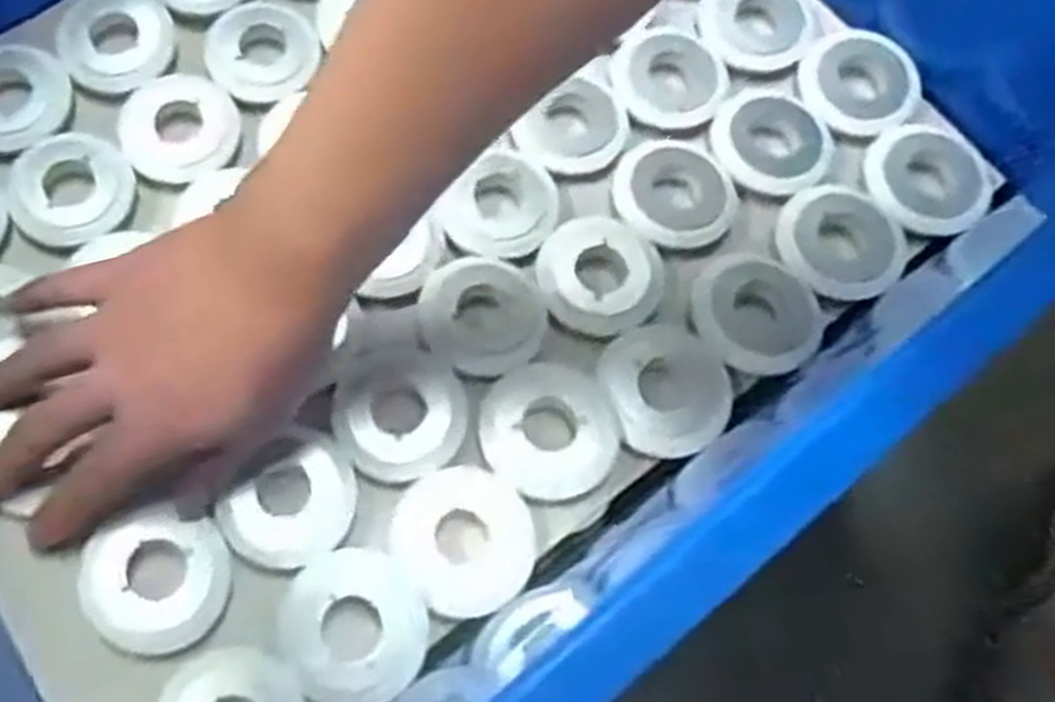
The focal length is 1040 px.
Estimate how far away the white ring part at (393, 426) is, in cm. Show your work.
Edges: (332, 418), (470, 418)
Physical span ~ 6.0 cm
Apparent span = 470 - 332 = 138 px
Depth = focal length * physical span / apparent span = 1040 * 6.0 / 138 = 45.2 cm
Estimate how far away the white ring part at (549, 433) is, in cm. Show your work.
Edges: (477, 436), (620, 436)
Physical span ~ 6.1 cm
Apparent span = 620 - 477 = 143 px
Depth = focal length * physical span / apparent span = 1040 * 6.1 / 143 = 44.4 cm
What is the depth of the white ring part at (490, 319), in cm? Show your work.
Edges: (416, 318), (548, 318)
Physical span ~ 6.0 cm
Apparent span = 548 - 416 = 132 px
Depth = focal length * physical span / apparent span = 1040 * 6.0 / 132 = 47.3 cm
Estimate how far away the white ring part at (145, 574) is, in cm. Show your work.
Edges: (77, 583), (232, 583)
Physical span ~ 6.1 cm
Apparent span = 232 - 77 = 155 px
Depth = focal length * physical span / apparent span = 1040 * 6.1 / 155 = 40.9 cm
